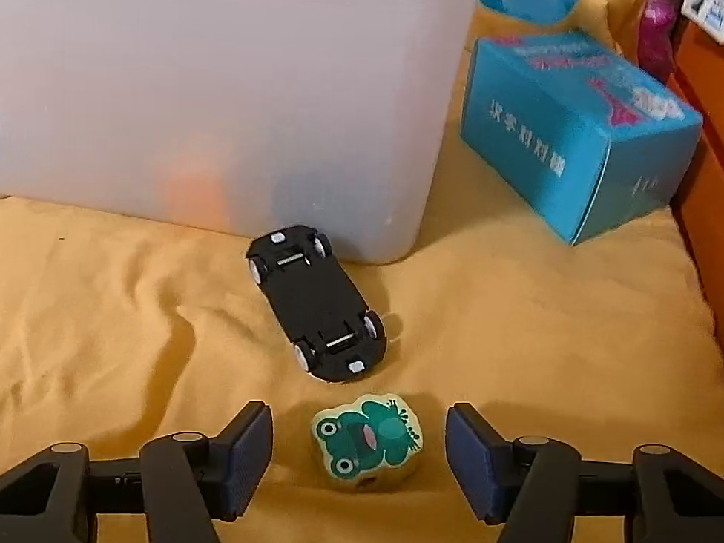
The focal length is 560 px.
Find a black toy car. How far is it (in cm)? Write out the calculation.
Pixel: (337, 337)
Edge pixels: (279, 323), (352, 283)
Span in pixels = √((352 - 279)² + (323 - 283)²) = 83 px
Real span ≈ 2.8 cm
Depth = focal length · real span / span in pixels = 560 · 2.8 / 83 = 18.9 cm
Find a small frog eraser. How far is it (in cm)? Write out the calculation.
Pixel: (366, 441)
Edge pixels: (319, 462), (419, 425)
Span in pixels = √((419 - 319)² + (462 - 425)²) = 107 px
Real span ≈ 3.1 cm
Depth = focal length · real span / span in pixels = 560 · 3.1 / 107 = 16.2 cm
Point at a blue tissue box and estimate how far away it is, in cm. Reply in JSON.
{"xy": [584, 133], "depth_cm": 21.6}
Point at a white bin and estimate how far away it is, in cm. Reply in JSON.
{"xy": [234, 46], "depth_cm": 15.7}
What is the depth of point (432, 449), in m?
0.161
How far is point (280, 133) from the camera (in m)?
0.181
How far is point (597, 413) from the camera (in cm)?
17.1
